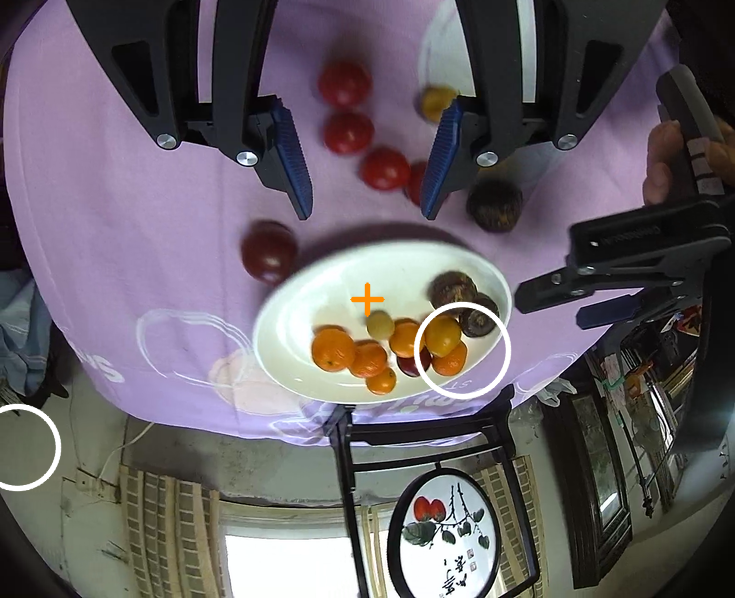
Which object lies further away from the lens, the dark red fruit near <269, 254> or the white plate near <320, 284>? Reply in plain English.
The white plate is further away.
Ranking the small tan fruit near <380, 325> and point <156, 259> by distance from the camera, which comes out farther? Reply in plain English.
My answer is the small tan fruit near <380, 325>.
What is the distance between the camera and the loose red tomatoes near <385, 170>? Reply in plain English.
Depth: 0.161 m.
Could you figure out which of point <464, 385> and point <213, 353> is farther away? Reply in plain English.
Probably point <464, 385>.
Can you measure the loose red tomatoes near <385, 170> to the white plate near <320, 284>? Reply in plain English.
approx 0.112 m
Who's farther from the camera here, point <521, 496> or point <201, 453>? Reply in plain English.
The farther one is point <201, 453>.
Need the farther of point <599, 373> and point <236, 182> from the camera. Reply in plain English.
It would be point <599, 373>.
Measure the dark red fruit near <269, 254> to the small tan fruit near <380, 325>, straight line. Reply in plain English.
About 0.125 m apart.
